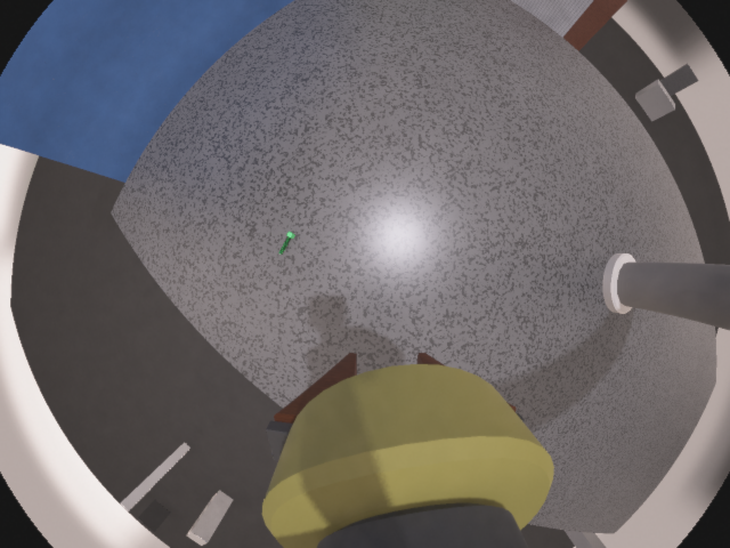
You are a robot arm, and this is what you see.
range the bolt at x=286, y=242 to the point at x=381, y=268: 10 cm
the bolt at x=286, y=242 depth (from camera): 26 cm
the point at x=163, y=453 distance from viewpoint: 114 cm
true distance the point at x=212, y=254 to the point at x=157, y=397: 162 cm
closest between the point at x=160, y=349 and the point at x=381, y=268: the point at x=381, y=268
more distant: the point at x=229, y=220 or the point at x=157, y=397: the point at x=157, y=397
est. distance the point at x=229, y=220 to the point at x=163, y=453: 209 cm
